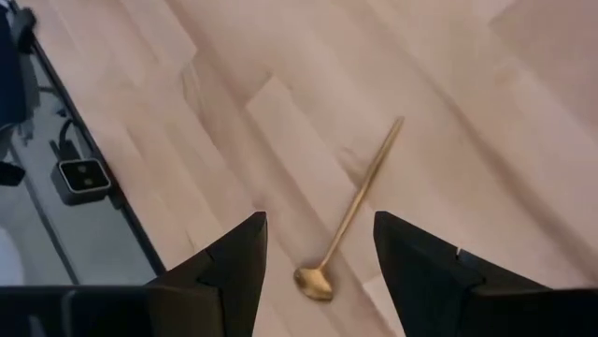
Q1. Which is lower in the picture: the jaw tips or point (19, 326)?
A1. point (19, 326)

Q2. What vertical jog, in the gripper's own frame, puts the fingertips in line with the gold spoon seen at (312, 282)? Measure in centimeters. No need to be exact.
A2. down 13cm

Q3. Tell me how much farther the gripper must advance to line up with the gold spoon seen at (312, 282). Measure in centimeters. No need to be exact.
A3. about 12cm

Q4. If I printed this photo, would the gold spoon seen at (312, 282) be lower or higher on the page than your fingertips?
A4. lower

